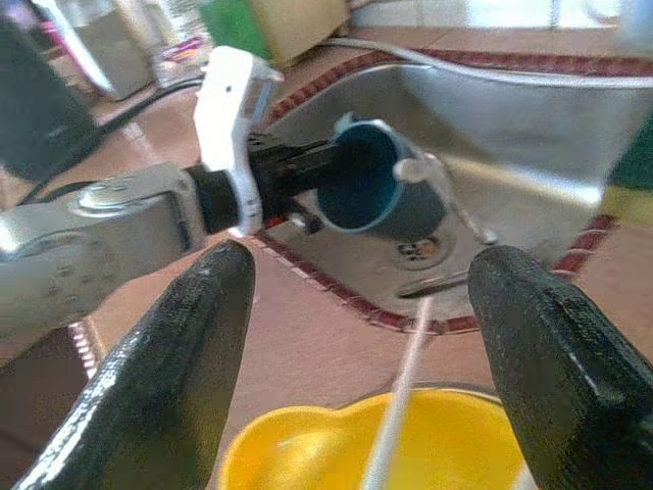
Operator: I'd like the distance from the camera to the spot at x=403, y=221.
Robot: 288 millimetres
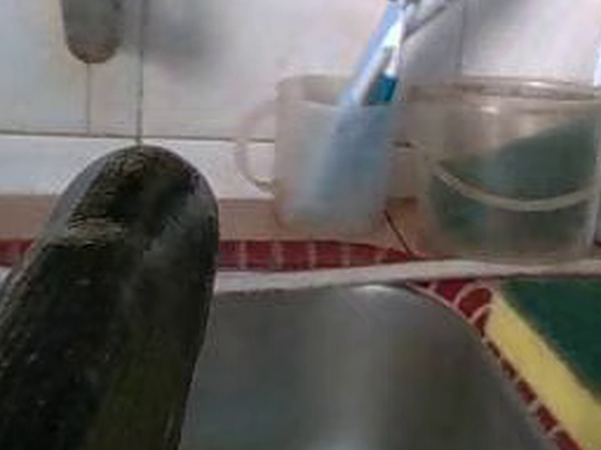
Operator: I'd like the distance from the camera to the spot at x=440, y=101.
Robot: 475 millimetres
